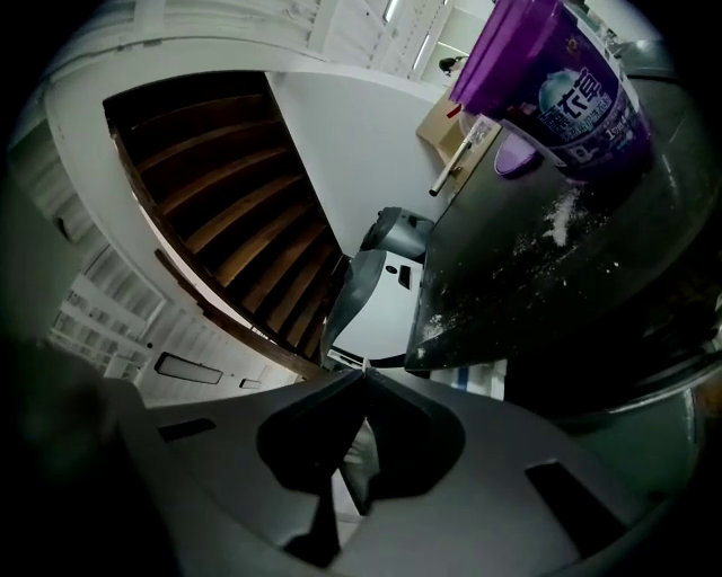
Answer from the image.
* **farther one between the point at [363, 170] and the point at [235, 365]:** the point at [235, 365]
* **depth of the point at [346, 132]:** 1.08 m
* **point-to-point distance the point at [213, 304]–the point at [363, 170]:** 1.78 m
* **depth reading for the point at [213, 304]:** 1.23 m
